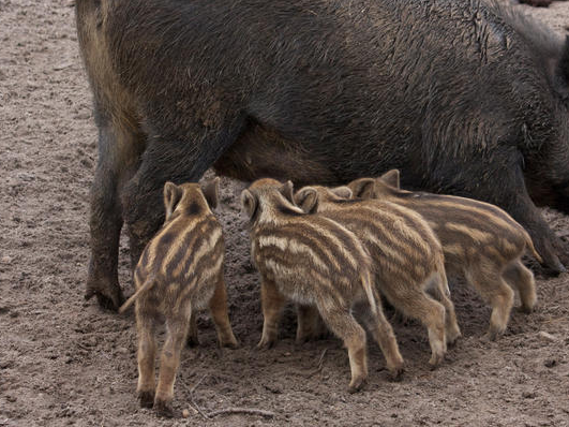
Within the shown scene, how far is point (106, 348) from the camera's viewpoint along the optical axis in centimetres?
948

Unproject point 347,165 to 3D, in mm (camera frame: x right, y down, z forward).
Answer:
(301, -227, 10135)

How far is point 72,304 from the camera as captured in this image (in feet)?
33.6

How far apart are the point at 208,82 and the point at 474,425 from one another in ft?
7.60

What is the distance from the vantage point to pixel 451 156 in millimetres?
10103

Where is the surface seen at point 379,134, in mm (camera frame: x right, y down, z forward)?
(448, -370, 9996)

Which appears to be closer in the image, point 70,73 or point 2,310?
point 2,310

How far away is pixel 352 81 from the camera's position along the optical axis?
9804 millimetres

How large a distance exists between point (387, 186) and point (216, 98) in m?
0.86

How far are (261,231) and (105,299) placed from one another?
1478mm

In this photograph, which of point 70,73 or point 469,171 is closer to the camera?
point 469,171

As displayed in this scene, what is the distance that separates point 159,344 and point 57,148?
11.7 feet

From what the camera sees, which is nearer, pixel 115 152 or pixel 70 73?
pixel 115 152

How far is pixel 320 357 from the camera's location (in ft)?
30.2

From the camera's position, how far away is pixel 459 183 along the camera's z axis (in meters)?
10.2

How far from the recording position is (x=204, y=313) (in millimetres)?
10381

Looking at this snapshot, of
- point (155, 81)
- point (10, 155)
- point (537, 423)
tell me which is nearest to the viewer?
point (537, 423)

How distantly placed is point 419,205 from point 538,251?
1317 mm

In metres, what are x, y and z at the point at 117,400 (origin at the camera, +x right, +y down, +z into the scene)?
(-0.66, 0.74, 8.50)

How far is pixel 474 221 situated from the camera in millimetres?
9182

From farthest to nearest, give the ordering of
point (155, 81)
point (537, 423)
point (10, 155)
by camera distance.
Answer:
point (10, 155), point (155, 81), point (537, 423)

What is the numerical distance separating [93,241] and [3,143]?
289 centimetres

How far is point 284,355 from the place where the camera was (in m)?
9.36
